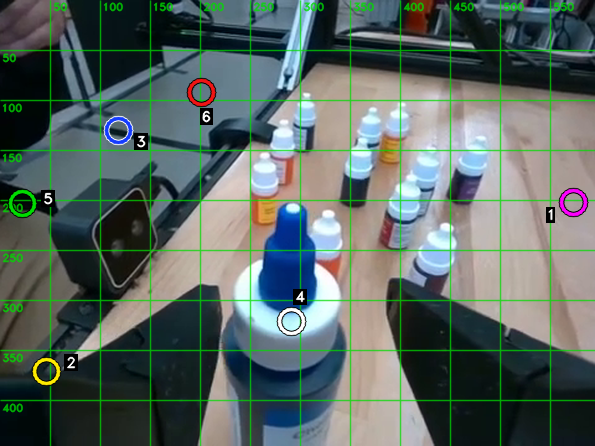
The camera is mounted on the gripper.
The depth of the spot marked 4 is 0.094 m.
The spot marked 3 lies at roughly 2.173 m from the camera.
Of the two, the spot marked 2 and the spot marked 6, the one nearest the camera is the spot marked 2.
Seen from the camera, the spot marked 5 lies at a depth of 0.630 m.
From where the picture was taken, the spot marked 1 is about 0.309 m away.
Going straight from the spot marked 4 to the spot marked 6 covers 2.793 m.
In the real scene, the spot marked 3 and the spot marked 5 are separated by 1.709 m, point to point.
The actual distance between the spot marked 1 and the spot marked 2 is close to 0.356 m.
